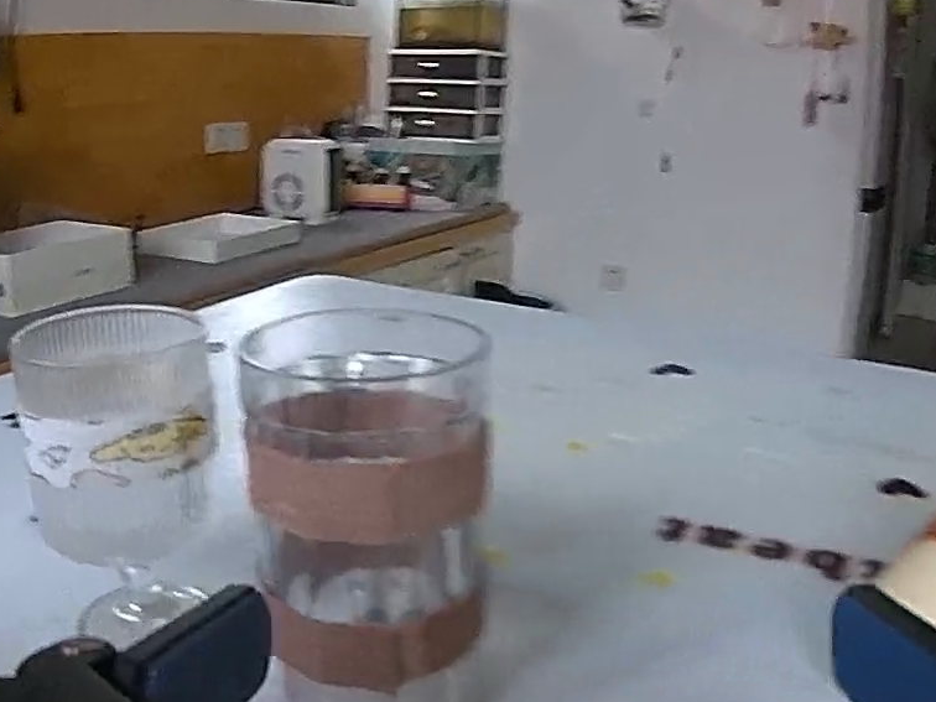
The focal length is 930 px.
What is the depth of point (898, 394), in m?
0.63
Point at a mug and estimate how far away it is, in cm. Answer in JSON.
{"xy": [367, 549], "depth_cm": 25.2}
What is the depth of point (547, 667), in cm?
32.4
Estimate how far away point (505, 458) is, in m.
0.50
